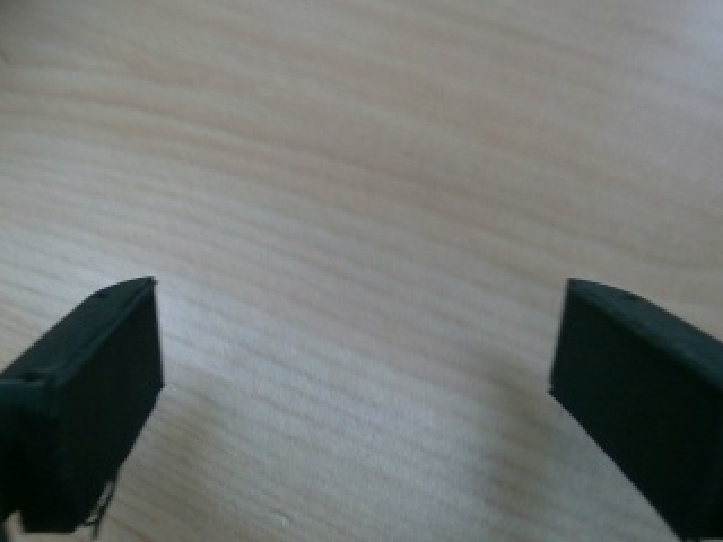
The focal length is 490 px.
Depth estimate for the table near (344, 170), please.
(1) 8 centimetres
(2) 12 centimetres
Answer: (2)
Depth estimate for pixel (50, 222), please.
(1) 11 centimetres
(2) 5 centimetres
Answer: (1)
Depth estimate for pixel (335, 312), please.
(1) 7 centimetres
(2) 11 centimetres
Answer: (2)
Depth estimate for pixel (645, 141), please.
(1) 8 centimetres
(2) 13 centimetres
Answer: (2)
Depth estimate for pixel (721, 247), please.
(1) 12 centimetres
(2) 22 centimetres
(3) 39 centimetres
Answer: (1)
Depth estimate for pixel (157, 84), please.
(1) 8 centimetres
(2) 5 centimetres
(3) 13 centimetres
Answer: (3)
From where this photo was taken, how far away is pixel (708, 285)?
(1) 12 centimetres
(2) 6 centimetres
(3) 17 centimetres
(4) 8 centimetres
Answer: (1)
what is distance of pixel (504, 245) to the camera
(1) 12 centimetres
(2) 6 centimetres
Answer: (1)
